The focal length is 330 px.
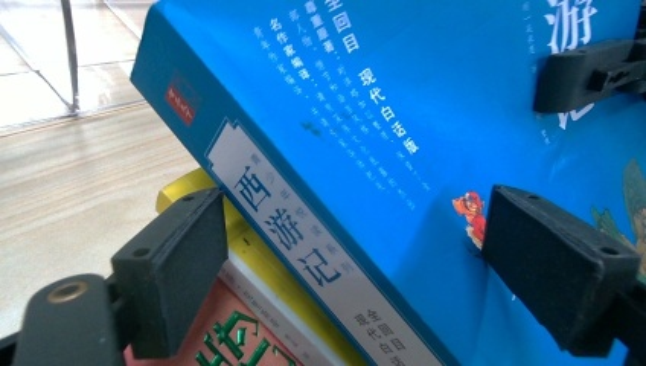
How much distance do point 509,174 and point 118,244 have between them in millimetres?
179

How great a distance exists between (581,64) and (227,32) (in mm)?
134

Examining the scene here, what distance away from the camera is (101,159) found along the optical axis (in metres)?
0.184

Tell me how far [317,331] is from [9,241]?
0.141m

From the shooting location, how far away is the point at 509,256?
0.085 meters

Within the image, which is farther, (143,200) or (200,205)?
(143,200)

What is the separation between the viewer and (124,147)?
196 mm

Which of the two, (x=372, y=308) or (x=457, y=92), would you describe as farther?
(x=457, y=92)

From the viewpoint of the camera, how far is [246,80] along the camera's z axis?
7.8 cm

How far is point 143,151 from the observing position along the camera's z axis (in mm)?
200

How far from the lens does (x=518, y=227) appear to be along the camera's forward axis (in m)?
0.081

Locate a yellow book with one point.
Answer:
(191, 186)

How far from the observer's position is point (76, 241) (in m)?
0.155

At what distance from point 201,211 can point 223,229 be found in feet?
0.045

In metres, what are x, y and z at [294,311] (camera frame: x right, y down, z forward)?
(-0.009, 0.042, 0.108)

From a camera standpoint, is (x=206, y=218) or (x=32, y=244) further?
(x=32, y=244)

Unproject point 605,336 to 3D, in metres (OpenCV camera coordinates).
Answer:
(0.057, 0.031, 0.066)

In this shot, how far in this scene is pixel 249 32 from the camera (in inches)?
3.65
